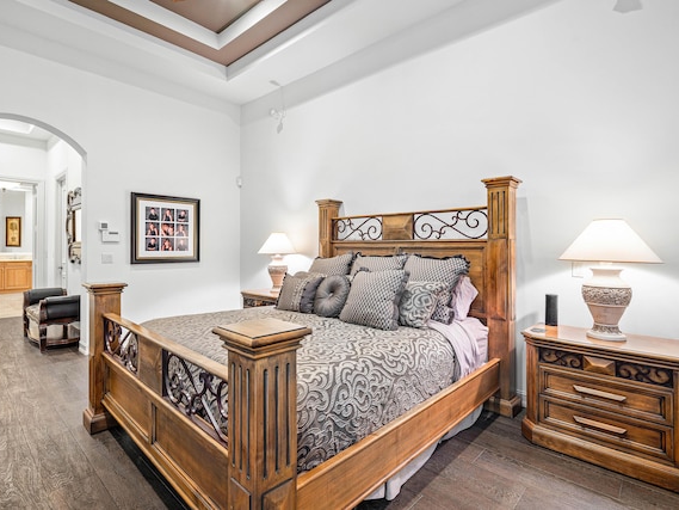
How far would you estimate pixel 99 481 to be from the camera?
182 centimetres

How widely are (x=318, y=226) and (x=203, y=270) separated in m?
1.78

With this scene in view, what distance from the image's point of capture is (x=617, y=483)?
1936 millimetres

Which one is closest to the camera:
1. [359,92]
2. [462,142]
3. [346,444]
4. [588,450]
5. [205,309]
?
[346,444]

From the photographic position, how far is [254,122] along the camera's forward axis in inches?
198

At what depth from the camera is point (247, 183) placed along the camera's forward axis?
516 centimetres

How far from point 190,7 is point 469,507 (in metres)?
4.41

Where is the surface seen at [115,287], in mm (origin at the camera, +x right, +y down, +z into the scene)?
(-1498, 215, 2433)

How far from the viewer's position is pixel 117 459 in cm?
202

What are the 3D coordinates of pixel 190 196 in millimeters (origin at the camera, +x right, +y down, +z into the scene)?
(-1930, -754, 4746)

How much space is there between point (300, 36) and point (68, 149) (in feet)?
13.5

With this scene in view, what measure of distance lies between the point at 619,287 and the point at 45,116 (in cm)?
496

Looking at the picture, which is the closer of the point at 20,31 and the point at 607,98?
the point at 607,98

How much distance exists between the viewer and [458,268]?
8.85 ft

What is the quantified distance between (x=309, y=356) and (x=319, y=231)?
98.2 inches

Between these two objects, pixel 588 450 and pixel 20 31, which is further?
pixel 20 31

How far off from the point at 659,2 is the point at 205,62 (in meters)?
4.04

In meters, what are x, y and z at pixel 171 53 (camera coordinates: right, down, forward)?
(-1.82, -2.17, 3.95)

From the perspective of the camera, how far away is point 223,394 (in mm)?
1402

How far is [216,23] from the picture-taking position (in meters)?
3.79

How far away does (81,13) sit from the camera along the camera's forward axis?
3.32m

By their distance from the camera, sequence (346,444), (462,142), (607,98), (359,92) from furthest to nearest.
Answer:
(359,92) > (462,142) > (607,98) > (346,444)

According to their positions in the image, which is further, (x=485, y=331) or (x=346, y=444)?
(x=485, y=331)
